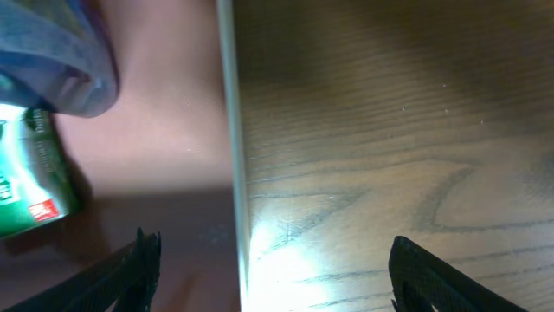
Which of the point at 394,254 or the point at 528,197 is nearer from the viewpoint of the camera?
the point at 394,254

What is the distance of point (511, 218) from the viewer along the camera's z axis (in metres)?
0.212

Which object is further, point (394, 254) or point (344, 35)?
point (344, 35)

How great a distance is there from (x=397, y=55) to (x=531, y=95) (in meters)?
0.106

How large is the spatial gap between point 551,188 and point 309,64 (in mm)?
207

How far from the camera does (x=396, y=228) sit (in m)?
0.207

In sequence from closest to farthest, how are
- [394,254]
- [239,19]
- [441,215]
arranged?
[394,254], [239,19], [441,215]

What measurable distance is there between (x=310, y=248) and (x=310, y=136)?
0.266 feet

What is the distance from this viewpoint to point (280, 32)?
7.48 inches

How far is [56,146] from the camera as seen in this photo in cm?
18.1

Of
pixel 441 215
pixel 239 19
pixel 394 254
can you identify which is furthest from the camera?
pixel 441 215

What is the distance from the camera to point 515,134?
0.206 meters

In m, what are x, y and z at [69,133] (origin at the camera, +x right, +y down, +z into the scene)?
(-0.137, -0.014, 0.186)

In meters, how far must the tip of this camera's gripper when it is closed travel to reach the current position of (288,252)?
0.115

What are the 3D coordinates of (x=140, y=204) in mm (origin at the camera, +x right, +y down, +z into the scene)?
(-93, 35, 194)

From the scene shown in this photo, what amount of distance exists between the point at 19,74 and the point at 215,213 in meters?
0.128

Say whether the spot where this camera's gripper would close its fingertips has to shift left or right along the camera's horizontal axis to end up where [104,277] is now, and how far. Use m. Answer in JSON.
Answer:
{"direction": "left", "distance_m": 0.041}

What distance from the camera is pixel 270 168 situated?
19.8cm

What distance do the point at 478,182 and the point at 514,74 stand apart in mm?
82

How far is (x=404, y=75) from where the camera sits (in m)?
0.198

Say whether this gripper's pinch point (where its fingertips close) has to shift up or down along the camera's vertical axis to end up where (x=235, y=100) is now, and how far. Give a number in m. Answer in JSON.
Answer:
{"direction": "up", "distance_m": 0.072}

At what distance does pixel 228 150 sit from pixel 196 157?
0.022 meters

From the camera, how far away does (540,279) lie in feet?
0.715

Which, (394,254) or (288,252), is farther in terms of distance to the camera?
(288,252)

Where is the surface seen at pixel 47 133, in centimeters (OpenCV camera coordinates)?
(-14.4, -1.4, 17.6)

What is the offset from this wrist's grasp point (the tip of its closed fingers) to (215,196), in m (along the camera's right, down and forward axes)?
(-0.041, -0.006, 0.102)

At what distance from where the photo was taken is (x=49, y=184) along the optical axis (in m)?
0.166
